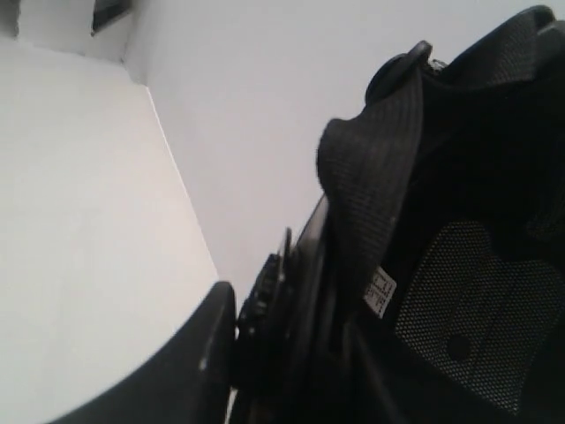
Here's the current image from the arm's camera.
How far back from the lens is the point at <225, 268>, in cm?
Around 113.3 centimetres.
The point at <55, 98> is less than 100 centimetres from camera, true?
No.
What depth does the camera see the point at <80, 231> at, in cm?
Around 119.2 centimetres.
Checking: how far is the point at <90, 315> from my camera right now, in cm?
Around 102.1 centimetres.
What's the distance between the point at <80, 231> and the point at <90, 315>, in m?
Around 0.268 metres.
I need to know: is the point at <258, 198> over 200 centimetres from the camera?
No.
